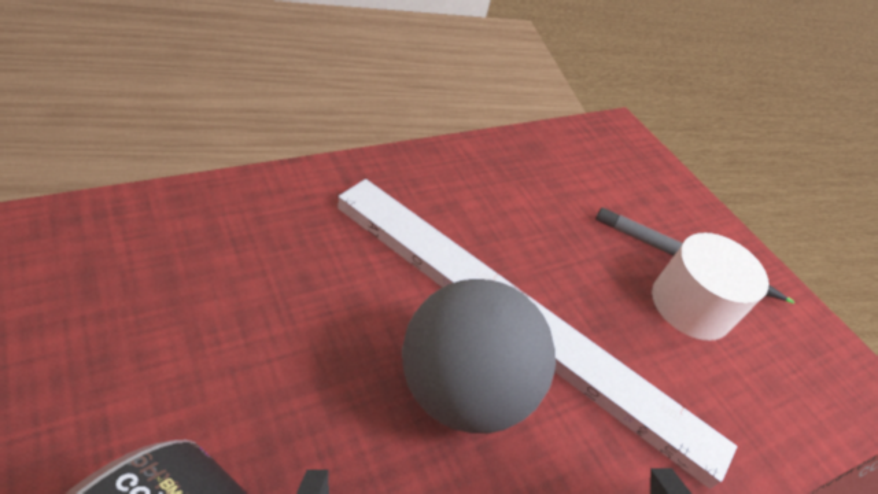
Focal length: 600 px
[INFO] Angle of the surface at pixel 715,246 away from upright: 90°
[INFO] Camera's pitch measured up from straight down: 43°
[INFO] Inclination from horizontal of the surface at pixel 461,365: 49°
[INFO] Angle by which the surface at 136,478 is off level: 22°
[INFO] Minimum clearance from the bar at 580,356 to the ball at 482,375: 1.6 centimetres
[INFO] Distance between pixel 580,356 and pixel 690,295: 7.4 centimetres
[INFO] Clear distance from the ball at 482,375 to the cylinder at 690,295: 10.1 centimetres
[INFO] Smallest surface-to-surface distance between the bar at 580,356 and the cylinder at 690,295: 5.4 centimetres
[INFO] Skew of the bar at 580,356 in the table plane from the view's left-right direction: 38°
